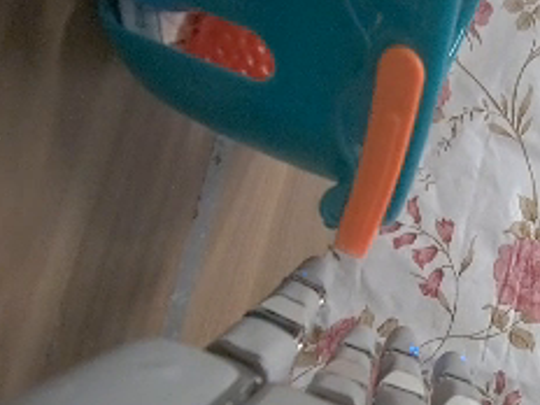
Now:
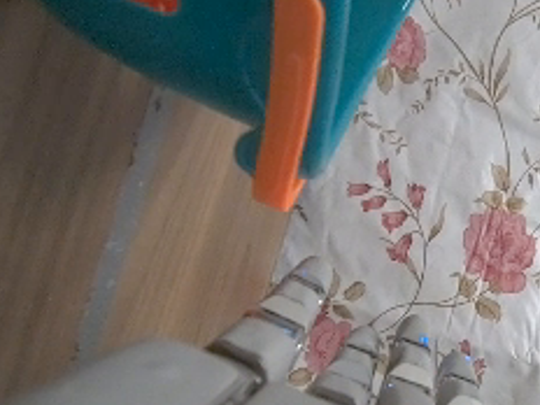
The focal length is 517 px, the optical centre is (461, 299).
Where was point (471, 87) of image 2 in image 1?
[495, 122]
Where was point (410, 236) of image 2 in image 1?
[441, 270]
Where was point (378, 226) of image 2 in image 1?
[409, 263]
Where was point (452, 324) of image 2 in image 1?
[486, 356]
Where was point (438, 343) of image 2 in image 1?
[473, 375]
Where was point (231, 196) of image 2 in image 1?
[276, 242]
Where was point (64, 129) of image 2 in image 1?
[141, 189]
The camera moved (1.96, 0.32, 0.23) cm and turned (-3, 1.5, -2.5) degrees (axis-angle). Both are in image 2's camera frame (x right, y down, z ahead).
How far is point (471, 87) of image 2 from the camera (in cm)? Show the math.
Same point in image 1: (495, 122)
Lens distortion: small, but non-square pixels can throw off triangulation
Depth ≈ 53.1 cm
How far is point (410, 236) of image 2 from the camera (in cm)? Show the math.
Same point in image 1: (441, 270)
Lens distortion: small
Corrected for the turn = (441, 270) rotated by (3, -1.5, 2.5) degrees = (429, 242)
Parallax in x = 429 - 410 = 19 px
Pixels from centre = 429 - 461 = -32 px
Depth = (focal length * move right - pixels from centre * move ahead) / parallax = (517 * 1.96 - (-32) * 0.23) / 19 = (1013.32 - (-7.36)) / 19 = 1020.68 / 19 = 53.7 cm
